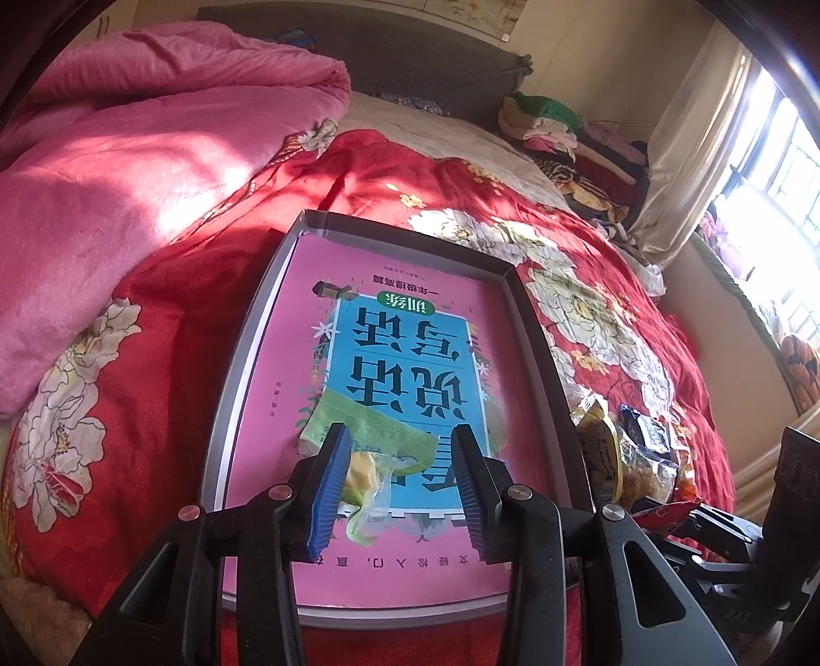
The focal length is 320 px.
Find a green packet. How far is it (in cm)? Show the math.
Pixel: (377, 433)
Edge pixels: (312, 414), (428, 466)
Apparent size = √((428 - 312)² + (466 - 414)²) = 127 px
Physical size ≈ 7.8 cm
Distance = focal length × physical size / apparent size = 320 × 7.8 / 127 = 19.7 cm
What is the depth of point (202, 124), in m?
0.264
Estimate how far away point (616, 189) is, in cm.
135.4
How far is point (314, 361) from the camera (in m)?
0.206
